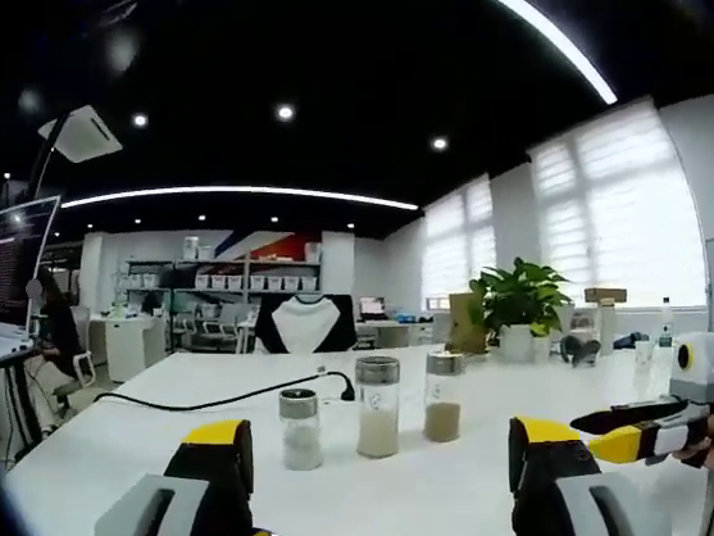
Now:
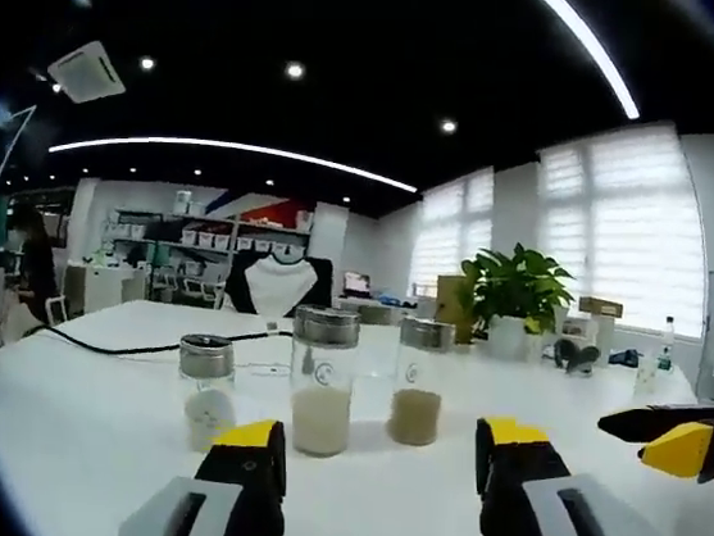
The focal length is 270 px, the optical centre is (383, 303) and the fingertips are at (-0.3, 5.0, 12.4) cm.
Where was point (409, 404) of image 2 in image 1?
[437, 413]
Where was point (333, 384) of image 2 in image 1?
[382, 407]
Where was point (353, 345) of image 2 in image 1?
[396, 382]
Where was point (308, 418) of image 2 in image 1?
[368, 433]
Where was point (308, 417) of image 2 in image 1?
[368, 432]
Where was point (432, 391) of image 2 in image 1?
[453, 402]
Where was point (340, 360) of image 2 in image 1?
[387, 392]
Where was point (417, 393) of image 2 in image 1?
[442, 404]
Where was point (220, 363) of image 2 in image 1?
[311, 407]
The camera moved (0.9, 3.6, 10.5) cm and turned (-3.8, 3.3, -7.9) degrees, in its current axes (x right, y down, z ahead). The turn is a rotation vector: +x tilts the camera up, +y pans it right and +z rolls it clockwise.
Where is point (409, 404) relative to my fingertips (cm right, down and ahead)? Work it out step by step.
In image 1: (437, 413)
Lens distortion: small
Corrected for the turn = (437, 413) rotated by (3.8, -3.3, 7.9) degrees = (406, 397)
Disparity in y = 397 - 404 = -7 px, too small to triangulate
Depth ≈ 24.2 cm
Right of the camera ≈ 2.5 cm
Down from the camera ≈ 9.5 cm
From the fingertips = (right, down, depth) - fingertips = (2.5, 9.5, 24.2) - (-0.3, 5.0, 12.4) = (2.8, 4.5, 11.8) cm
Is that point where the fingertips would close? no
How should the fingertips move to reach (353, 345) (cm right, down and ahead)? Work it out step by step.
In image 1: (396, 382)
Lens distortion: small
Corrected for the turn = (396, 382) rotated by (3.8, -3.3, 7.9) degrees = (371, 363)
Disparity in x = 371 - 353 = 18 px
Pixels from centre = 371 - 383 = -12 px
Depth = (focal length * move right - pixels from centre * move ahead) / disparity = (270 * 0.9 - (-12) * 10.5) / 18 = (243 - (-126)) / 18 = 369 / 18 = 20.5 cm
Right of the camera = (x - centre x) * depth / focal length = (353 - 383) * 20.5 / 270 = -2.3 cm
Down from the camera = (y - centre y) * depth / focal length = (345 - 303) * 20.5 / 270 = 3.2 cm
From the fingertips = (right, down, depth) - fingertips = (-2.3, 3.2, 20.5) - (-0.3, 5.0, 12.4) = (-2.0, -1.8, 8.1) cm
Is that point where the fingertips would close? no
